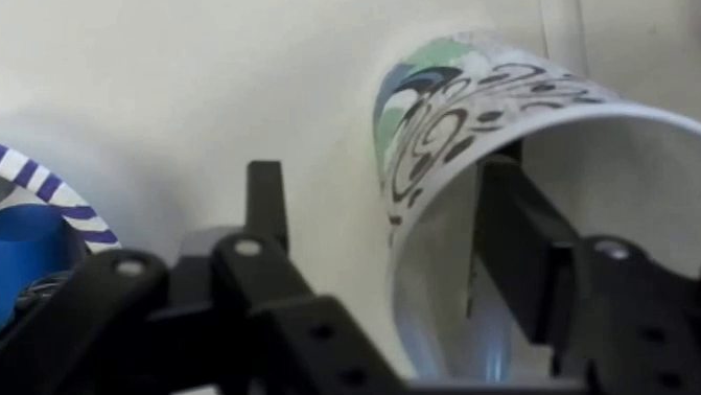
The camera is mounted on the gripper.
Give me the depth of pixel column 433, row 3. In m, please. 0.266 m
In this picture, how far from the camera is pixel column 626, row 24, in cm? 27.8 cm
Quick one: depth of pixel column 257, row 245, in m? 0.127 m
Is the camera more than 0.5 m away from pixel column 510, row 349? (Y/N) N
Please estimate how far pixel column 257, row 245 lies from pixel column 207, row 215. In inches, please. 6.7 in
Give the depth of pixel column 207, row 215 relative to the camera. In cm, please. 29.2 cm
